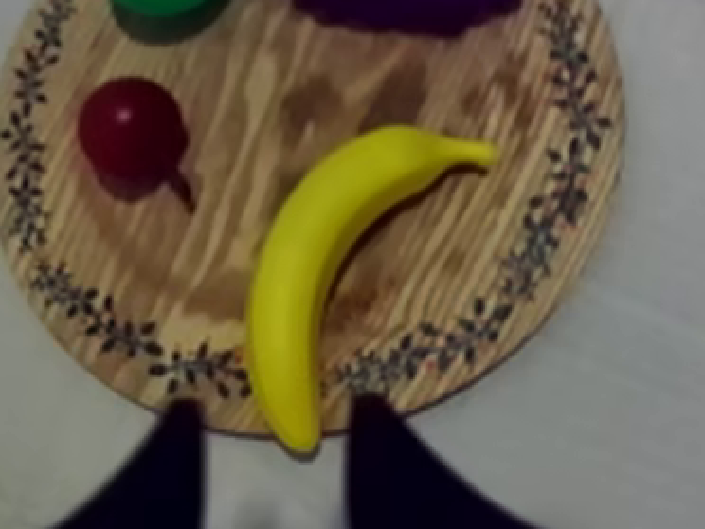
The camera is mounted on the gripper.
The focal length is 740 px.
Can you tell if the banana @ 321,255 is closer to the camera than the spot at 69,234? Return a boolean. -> true
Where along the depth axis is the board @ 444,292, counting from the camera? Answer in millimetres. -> around 328 millimeters
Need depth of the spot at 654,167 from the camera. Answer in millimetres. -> around 332 millimeters
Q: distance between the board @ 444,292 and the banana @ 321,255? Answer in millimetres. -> around 61 millimeters
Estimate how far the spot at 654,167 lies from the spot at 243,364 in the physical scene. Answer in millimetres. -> around 217 millimeters
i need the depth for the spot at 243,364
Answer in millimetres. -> around 329 millimeters
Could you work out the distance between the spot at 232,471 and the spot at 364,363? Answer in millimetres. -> around 80 millimeters
